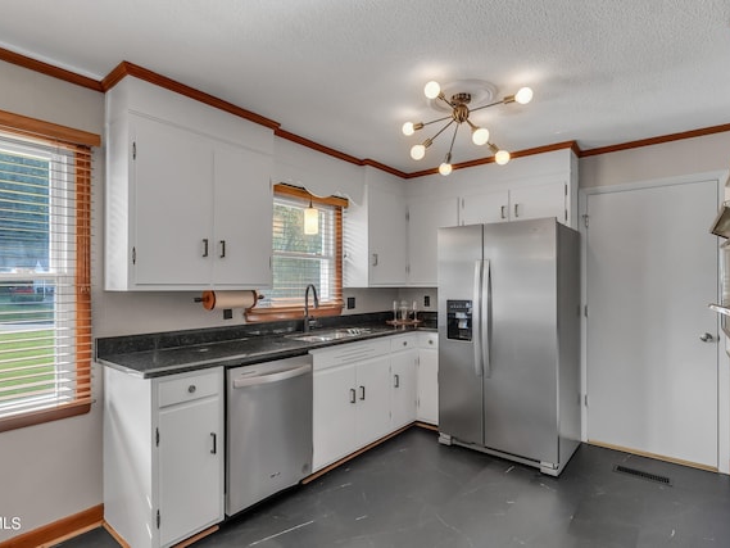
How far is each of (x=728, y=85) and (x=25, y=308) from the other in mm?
4018

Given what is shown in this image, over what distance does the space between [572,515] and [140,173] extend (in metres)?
3.12

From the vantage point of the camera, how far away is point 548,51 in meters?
2.09

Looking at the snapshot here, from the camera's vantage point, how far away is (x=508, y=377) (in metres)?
3.15

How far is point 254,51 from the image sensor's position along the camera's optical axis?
83.1 inches

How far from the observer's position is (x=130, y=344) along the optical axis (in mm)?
2494

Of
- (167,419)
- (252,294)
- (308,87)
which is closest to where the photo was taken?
(167,419)

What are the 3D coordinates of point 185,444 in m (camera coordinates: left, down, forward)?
(0.92, 0.87, 2.16)

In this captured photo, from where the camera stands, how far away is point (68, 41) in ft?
6.62

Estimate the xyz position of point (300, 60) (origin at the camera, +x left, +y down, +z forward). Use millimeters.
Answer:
(334, -1108, 2199)

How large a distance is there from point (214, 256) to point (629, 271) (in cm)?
313

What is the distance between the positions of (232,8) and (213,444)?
2.11 metres

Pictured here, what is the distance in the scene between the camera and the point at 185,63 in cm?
222

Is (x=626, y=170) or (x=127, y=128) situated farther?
(x=626, y=170)

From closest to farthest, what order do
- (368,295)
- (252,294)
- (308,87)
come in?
1. (308,87)
2. (252,294)
3. (368,295)

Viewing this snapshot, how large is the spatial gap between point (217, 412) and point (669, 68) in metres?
3.03

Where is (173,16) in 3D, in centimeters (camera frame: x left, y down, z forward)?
(83, -111, 182)

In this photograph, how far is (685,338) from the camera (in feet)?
10.4

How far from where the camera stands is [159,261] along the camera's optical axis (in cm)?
237

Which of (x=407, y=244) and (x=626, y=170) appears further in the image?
(x=407, y=244)

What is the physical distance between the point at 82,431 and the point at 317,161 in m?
2.47

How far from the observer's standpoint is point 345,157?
12.4 ft

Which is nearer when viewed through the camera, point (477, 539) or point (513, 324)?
point (477, 539)
